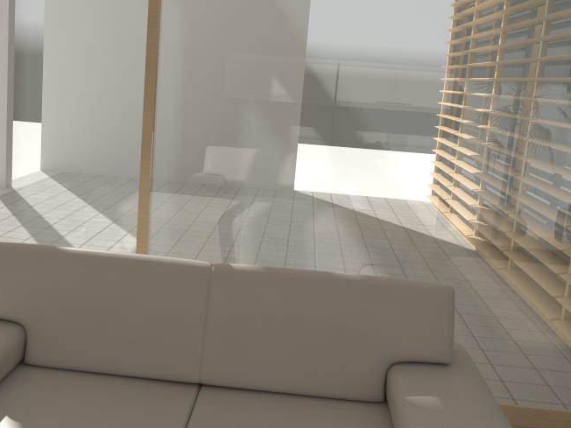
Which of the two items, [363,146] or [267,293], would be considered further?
[363,146]

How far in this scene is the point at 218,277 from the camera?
2834 millimetres

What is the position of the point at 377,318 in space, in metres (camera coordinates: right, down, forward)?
(0.32, 0.37, 2.79)

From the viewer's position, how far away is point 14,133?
11.9 ft

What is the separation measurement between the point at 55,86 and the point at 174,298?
53.7 inches

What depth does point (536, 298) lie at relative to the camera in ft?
12.0

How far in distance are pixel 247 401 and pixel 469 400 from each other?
29.2 inches

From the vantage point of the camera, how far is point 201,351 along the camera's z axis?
9.10 feet

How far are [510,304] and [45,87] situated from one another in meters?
2.37

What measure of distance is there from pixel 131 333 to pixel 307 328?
64 centimetres

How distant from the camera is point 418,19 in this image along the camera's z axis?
3.45m

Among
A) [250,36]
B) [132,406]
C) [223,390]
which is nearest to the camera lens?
[132,406]

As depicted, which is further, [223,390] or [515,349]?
[515,349]

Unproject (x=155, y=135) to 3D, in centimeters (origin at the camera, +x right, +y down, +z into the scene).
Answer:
(-60, -37, 357)

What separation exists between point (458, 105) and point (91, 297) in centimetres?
181

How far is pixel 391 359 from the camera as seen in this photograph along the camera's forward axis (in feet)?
9.10

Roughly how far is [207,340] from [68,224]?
1.25 meters

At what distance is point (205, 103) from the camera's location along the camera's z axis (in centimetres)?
354

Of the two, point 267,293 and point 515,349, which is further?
point 515,349

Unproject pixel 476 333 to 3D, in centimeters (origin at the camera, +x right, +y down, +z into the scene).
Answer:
(89, 55, 368)

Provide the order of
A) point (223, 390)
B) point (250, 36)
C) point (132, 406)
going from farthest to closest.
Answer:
point (250, 36)
point (223, 390)
point (132, 406)

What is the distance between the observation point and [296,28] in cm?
347

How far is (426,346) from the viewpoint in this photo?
9.10ft
